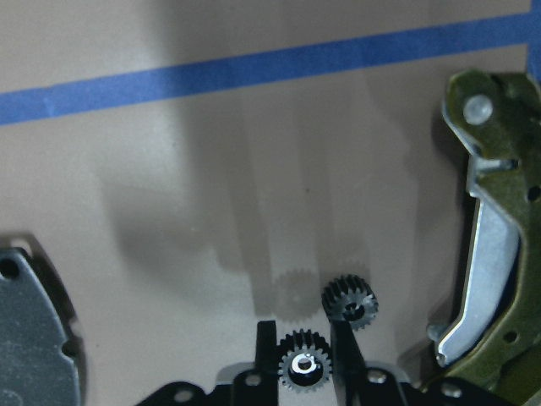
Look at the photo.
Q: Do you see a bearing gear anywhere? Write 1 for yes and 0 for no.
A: 1
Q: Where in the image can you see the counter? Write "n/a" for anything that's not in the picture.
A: (170, 170)
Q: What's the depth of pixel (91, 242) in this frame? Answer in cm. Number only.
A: 15.0
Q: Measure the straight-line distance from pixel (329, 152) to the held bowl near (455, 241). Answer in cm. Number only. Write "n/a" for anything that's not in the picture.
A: n/a
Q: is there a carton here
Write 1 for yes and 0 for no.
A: 0
